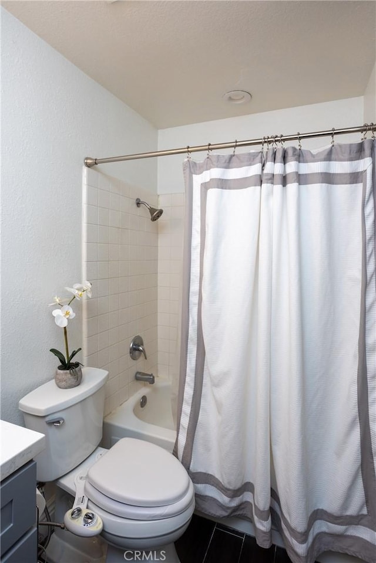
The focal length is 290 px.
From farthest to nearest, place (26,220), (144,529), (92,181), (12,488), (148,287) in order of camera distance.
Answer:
(148,287) → (92,181) → (26,220) → (144,529) → (12,488)

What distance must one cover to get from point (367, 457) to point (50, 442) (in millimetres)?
1269

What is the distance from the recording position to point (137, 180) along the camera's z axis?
201 centimetres

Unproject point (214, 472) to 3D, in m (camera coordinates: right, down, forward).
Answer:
(0.13, 0.91, 1.37)

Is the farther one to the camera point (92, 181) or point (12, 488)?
point (92, 181)

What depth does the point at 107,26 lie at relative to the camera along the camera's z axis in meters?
1.21

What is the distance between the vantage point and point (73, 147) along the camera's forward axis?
1469 millimetres

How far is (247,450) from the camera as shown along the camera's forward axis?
52.5 inches

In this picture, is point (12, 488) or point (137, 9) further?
point (137, 9)

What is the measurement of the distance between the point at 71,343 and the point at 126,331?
0.45 m

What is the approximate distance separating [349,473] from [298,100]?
6.52ft

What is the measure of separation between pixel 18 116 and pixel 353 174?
4.51ft

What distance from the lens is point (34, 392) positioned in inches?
48.5

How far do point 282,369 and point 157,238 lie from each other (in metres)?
1.44

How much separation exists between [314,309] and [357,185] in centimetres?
52

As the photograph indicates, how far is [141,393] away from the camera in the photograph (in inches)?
79.3

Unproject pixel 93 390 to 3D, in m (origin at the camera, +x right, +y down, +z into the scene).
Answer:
(-0.43, 0.50, 1.31)

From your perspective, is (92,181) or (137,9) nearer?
(137,9)

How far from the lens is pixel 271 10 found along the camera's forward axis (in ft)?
3.70

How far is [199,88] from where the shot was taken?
1.64 m

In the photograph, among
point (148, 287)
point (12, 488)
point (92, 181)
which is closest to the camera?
point (12, 488)

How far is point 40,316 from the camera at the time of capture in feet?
4.31

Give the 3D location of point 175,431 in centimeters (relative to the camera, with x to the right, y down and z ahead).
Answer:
(-7, 83, 160)
